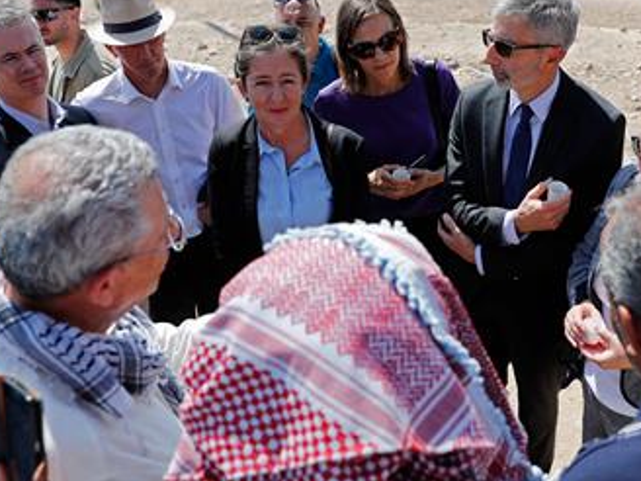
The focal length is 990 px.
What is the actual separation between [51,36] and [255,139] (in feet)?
6.90

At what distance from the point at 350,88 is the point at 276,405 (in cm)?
319

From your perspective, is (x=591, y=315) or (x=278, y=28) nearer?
(x=591, y=315)

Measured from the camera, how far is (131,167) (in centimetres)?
227

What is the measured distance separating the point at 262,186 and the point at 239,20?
10.3 meters

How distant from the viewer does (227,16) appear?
14.3 m

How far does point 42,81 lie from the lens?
4.65 metres

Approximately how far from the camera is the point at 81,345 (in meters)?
2.26

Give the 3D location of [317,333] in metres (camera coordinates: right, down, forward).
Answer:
(0.00, 0.16, 1.73)

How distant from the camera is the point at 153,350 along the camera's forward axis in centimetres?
250

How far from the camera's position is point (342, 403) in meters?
1.69

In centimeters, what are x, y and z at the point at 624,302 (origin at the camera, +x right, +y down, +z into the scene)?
(63, 13, 200)

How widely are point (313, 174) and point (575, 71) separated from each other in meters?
7.30

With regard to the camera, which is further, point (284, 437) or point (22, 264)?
point (22, 264)

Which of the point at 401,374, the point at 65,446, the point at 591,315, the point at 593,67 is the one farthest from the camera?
the point at 593,67

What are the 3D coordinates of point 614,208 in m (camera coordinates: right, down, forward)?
(0.65, -0.07, 2.15)

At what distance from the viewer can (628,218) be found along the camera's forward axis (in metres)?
2.01

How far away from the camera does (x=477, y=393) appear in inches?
72.3

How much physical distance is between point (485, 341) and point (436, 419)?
281 centimetres

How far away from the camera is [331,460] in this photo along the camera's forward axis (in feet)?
5.47

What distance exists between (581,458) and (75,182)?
122 cm

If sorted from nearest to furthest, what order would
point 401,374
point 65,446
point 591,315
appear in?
point 401,374 < point 65,446 < point 591,315

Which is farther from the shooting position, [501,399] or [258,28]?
[258,28]
